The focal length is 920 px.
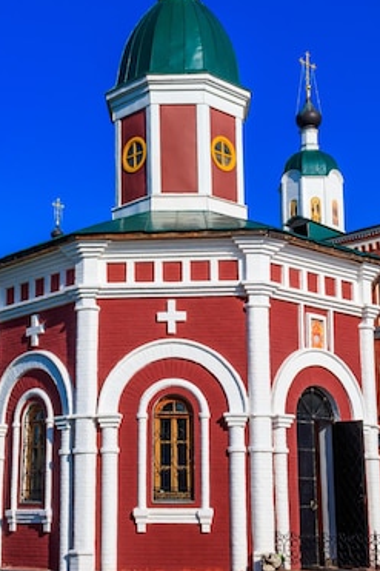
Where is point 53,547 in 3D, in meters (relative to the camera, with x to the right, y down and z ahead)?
(-2.24, 4.28, 15.13)

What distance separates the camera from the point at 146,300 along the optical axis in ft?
49.8

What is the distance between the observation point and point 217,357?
14914mm

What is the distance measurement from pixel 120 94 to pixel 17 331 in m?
5.09

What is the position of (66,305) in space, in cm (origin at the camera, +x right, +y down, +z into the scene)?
(-210, 34, 1572)

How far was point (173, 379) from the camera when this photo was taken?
15.0 m

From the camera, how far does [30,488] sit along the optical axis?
52.6ft

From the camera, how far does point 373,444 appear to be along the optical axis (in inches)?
655

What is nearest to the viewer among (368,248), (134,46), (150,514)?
(150,514)

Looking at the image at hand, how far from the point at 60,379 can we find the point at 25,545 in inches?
114

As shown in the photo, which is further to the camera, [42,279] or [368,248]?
[368,248]

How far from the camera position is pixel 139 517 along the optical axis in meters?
14.5

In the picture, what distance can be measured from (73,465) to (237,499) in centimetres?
273

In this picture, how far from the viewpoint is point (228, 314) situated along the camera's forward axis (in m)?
15.0

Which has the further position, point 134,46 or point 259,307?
point 134,46

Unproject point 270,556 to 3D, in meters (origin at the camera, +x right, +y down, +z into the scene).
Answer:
(1.21, 4.11, 14.07)

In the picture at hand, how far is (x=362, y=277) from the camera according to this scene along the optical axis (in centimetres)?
1734

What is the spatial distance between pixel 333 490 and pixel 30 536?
207 inches

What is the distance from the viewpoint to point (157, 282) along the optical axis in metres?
15.2

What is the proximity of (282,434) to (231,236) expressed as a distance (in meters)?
3.33

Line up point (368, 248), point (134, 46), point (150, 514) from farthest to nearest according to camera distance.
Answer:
point (368, 248) → point (134, 46) → point (150, 514)

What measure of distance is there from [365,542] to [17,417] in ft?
21.0
